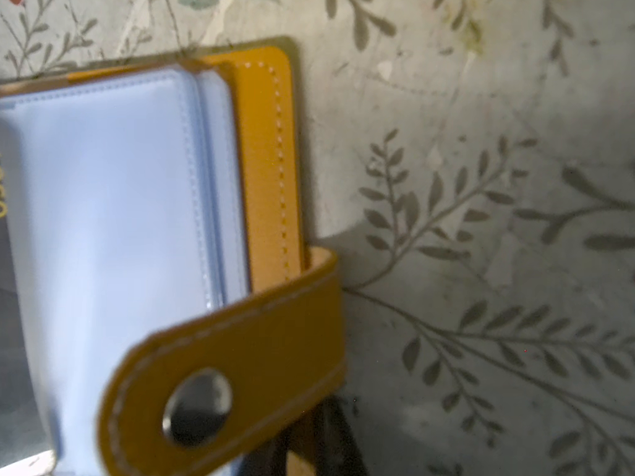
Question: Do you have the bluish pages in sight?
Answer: Yep.

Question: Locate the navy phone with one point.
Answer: I don't see any navy phone in this image.

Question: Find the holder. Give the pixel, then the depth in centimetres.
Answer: (271,157), 8.6 cm

